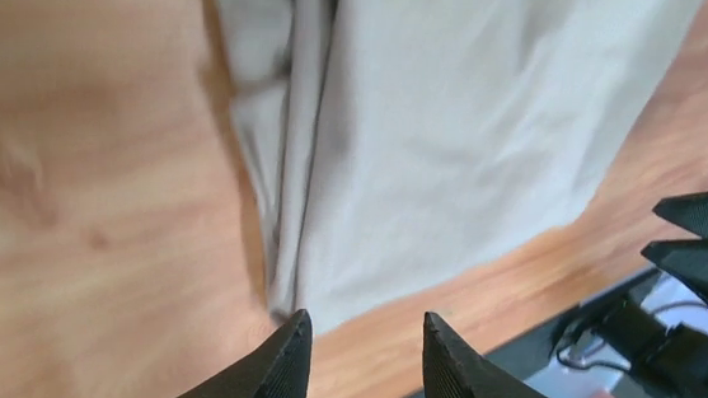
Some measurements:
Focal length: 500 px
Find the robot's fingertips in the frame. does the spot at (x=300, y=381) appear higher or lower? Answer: Lower
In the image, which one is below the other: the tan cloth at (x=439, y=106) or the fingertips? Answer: The fingertips
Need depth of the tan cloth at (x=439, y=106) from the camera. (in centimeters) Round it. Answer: 21 cm
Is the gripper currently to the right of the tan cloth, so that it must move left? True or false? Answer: False
